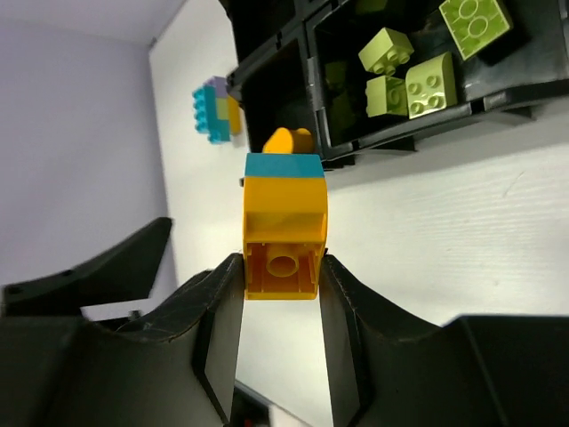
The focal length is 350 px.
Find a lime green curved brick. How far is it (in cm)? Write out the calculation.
Pixel: (429, 82)
Edges: (407, 88), (454, 82)
Span in the image = √((454 - 407)² + (88 - 82)²) = 47 px
Physical span ≈ 3.5 cm
Depth = focal length × physical span / span in the image = 350 × 3.5 / 47 = 26.1 cm
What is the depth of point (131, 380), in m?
0.048
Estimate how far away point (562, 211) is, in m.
0.230
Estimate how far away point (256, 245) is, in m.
0.142
